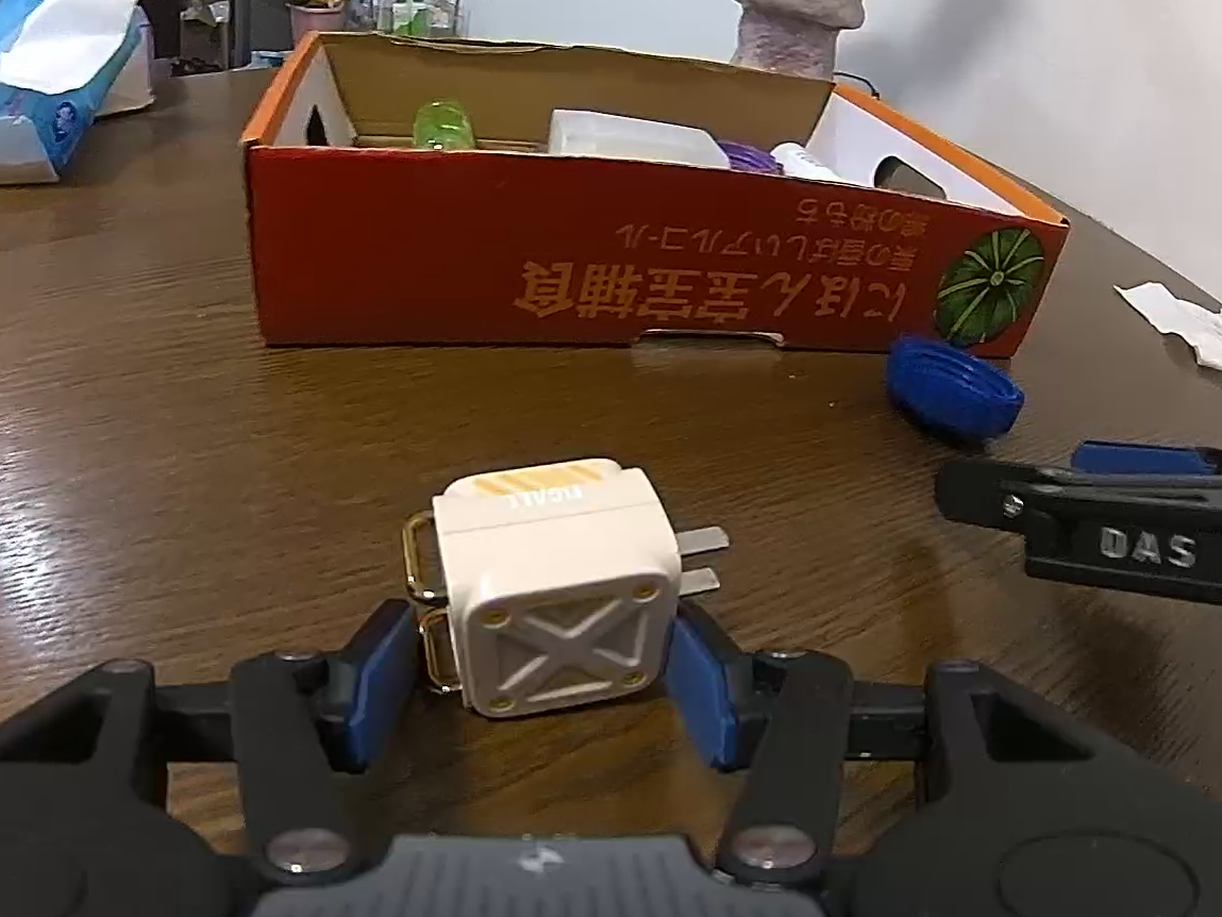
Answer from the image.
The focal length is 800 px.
Tell me if the cream charger plug at (556, 586) would slide into a 20 millimeters opening without touching the sides. Reply YES or NO.
NO.

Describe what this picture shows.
A gripper with blue pads is positioned around a cream charger plug, with an upside-down printed red box holding several items behind it and part of another black gripper at the right.

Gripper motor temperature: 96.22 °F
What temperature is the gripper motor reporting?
96.22 °F

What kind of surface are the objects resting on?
A dark brown wood-grain tabletop

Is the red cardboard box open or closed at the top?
Open at the top

